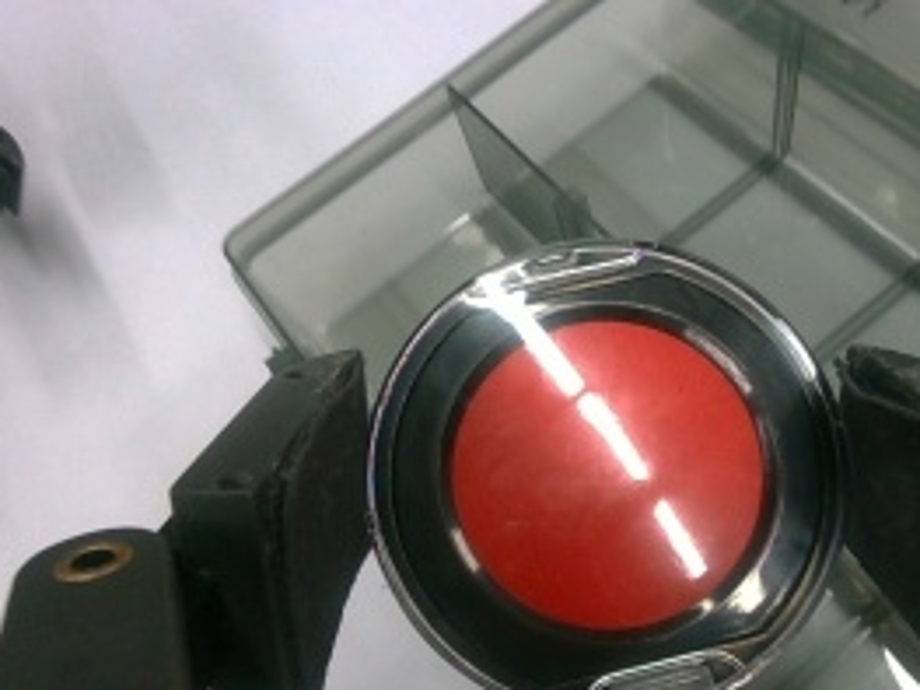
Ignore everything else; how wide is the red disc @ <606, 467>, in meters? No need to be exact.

0.04 meters

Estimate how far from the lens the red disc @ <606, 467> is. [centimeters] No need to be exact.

9 centimeters

